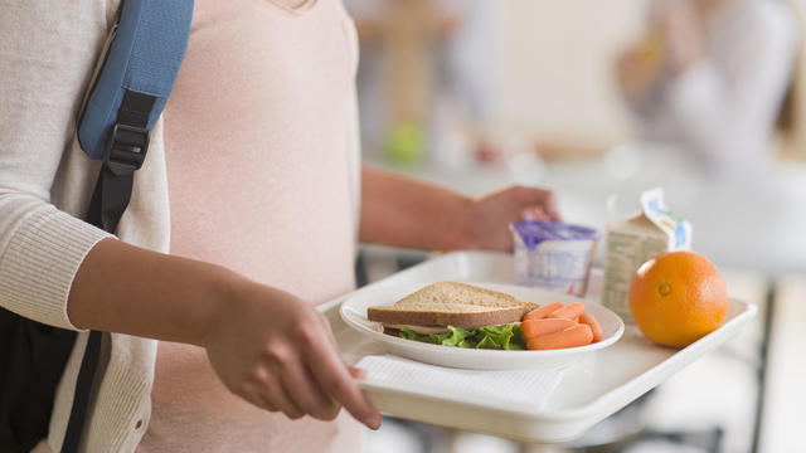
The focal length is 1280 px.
> To pick up the milk carton, how wide is it across in millimeters?
76 millimetres
> The milk carton or the white cafeteria tray, farther from camera?
the milk carton
> Need to know how long the milk carton is before moving on. (Unit: millimeters)
119 millimetres
